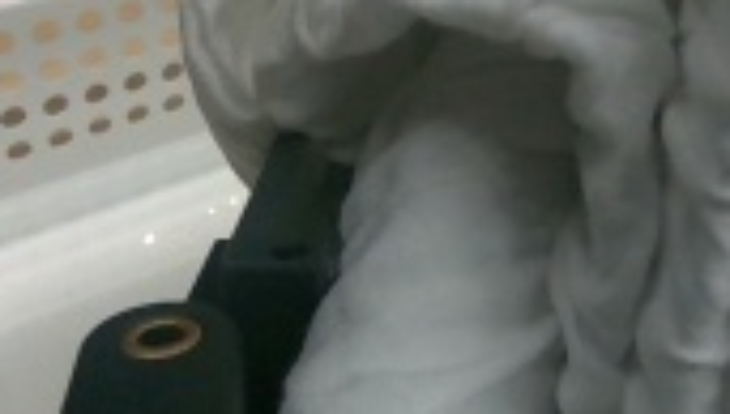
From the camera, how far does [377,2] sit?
0.073 metres

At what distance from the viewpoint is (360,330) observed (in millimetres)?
74

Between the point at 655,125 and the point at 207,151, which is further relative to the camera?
the point at 207,151

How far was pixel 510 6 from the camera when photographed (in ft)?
0.216

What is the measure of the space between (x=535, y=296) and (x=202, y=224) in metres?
0.291

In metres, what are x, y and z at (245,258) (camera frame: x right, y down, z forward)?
(-0.010, 0.004, 0.080)

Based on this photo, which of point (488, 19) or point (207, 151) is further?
point (207, 151)

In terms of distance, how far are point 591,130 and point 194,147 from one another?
32.5cm

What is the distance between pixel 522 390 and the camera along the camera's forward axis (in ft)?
0.239

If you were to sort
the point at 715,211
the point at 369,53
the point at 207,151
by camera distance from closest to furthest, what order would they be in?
the point at 715,211
the point at 369,53
the point at 207,151

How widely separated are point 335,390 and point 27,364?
0.260 metres

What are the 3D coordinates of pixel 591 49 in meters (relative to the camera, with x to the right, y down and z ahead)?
(0.016, -0.011, 0.063)

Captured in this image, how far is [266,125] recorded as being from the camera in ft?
0.321

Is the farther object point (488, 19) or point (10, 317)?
point (10, 317)

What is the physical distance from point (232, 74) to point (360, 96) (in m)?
0.017

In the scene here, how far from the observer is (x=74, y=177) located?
359 millimetres

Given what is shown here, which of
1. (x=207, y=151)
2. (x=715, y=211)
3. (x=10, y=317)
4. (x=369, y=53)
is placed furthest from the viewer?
(x=207, y=151)

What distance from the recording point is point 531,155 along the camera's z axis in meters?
0.076

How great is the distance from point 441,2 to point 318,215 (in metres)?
0.026

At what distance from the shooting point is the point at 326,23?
7.7 cm

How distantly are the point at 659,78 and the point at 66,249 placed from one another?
1.001 feet

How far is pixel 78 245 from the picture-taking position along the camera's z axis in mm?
342

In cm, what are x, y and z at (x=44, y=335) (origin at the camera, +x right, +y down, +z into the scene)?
(-10.5, 4.2, 31.6)
